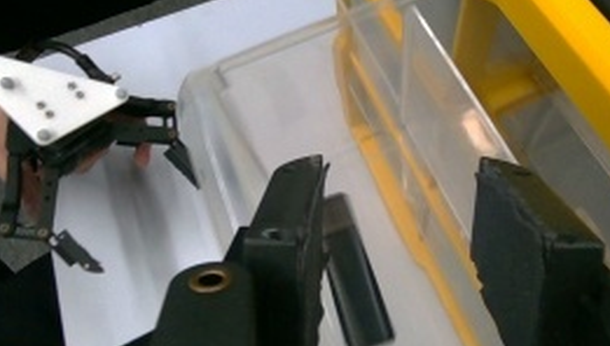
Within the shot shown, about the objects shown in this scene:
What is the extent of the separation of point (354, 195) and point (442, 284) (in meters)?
0.113

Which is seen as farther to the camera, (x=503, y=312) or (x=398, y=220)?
(x=398, y=220)

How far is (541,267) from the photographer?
70 millimetres

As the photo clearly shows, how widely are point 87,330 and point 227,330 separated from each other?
423mm

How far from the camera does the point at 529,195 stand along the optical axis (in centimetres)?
8.3

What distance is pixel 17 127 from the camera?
358 millimetres

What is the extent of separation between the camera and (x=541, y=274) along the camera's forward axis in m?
0.070

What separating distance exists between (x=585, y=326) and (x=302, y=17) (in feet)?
1.709

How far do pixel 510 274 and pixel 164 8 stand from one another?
1453 mm

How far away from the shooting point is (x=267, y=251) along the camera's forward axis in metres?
0.073

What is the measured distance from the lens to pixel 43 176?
0.368 meters

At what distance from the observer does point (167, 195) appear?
47.8 cm

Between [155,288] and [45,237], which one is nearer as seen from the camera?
[45,237]

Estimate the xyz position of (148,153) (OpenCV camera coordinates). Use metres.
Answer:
(-0.125, -0.016, 0.422)

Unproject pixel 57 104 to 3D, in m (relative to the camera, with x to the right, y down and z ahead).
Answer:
(-0.152, -0.043, 0.327)

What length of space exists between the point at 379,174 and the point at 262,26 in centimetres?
22.5

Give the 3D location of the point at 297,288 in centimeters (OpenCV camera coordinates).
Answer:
(-0.1, 1.7, 7.4)

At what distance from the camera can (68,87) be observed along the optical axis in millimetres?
333

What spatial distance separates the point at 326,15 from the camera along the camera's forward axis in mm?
548

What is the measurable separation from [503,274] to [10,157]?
357 millimetres

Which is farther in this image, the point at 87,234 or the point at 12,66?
the point at 87,234

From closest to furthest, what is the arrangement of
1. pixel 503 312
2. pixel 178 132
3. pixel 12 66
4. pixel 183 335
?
pixel 183 335 → pixel 503 312 → pixel 12 66 → pixel 178 132

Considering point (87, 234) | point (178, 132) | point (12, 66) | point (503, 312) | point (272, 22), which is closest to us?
point (503, 312)
